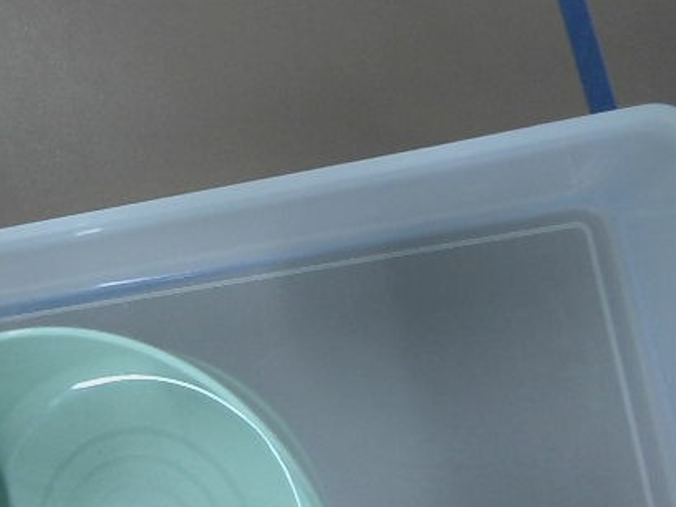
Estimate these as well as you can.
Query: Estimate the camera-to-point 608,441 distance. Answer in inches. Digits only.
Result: 11.3
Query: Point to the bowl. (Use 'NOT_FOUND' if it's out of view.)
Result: 60,474
